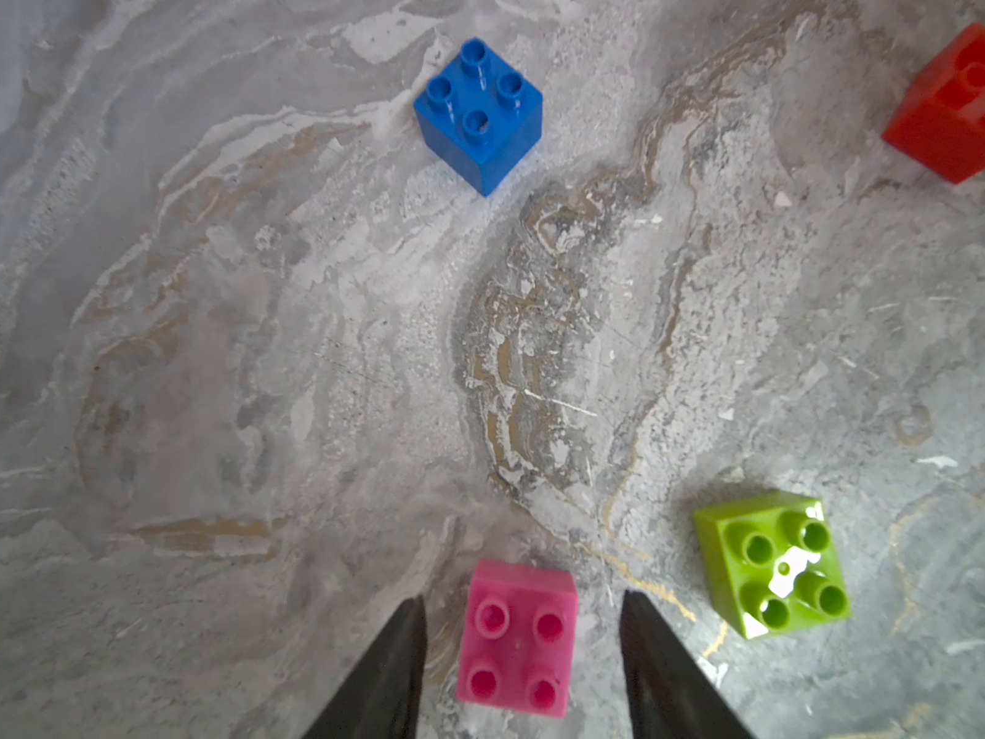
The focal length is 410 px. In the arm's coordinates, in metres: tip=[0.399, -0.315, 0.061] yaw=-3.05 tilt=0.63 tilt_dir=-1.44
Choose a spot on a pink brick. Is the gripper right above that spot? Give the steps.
Pink brick: at (517, 635)
Spot straight below the gripper: (526, 578)
Offset right in the image ≈ -0.003 m
Offset up in the image ≈ -0.014 m
Image right, in the arm's axes = (cos(yaw), sin(yaw)) = (cos(-3.05), sin(-3.05)) = (-0.996, -0.091)
Image up, in the arm's axes = (-sin(yaw), cos(yaw)) = (0.091, -0.996)
Move = offset right × image right + offset up × image up = -0.003 × (-0.996, -0.091) + (-0.014) × (0.091, -0.996) = (0.002, 0.014) m
New position = tip + move = (0.399, -0.315) + (0.002, 0.014) = (0.401, -0.301) m
Distance to move = √(0.002² + 0.014²) = 0.014 m
Lined up (within 0.02 m)? 0.014 < 0.02, so yes
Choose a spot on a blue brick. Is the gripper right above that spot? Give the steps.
Blue brick: at (480, 112)
Spot straight below the gripper: (526, 578)
Offset right in the image ≈ -0.015 m
Offset up in the image ≈ 0.135 m
Image right, in the arm's axes = (cos(yaw), sin(yaw)) = (cos(-3.05), sin(-3.05)) = (-0.996, -0.091)
Image up, in the arm's axes = (-sin(yaw), cos(yaw)) = (0.091, -0.996)
Move = offset right × image right + offset up × image up = -0.015 × (-0.996, -0.091) + 0.135 × (0.091, -0.996) = (0.027, -0.133) m
New position = tip + move = (0.399, -0.315) + (0.027, -0.133) = (0.426, -0.448) m
Distance to move = √(0.027² + (-0.133)²) = 0.136 m
Lined up (within 0.02 m)? 0.136 ≥ 0.02, so no
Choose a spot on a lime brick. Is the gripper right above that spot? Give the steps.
Lime brick: at (772, 561)
Spot straight below the gripper: (526, 578)
Offset right in the image ≈ 0.069 m
Offset up in the image ≈ 0.006 m
Image right, in the arm's axes = (cos(yaw), sin(yaw)) = (cos(-3.05), sin(-3.05)) = (-0.996, -0.091)
Image up, in the arm's axes = (-sin(yaw), cos(yaw)) = (0.091, -0.996)
Move = offset right × image right + offset up × image up = 0.069 × (-0.996, -0.091) + 0.006 × (0.091, -0.996) = (-0.068, -0.012) m
New position = tip + move = (0.399, -0.315) + (-0.068, -0.012) = (0.331, -0.327) m
Distance to move = √((-0.068)² + (-0.012)²) = 0.069 m
Lined up (within 0.02 m)? 0.069 ≥ 0.02, so no
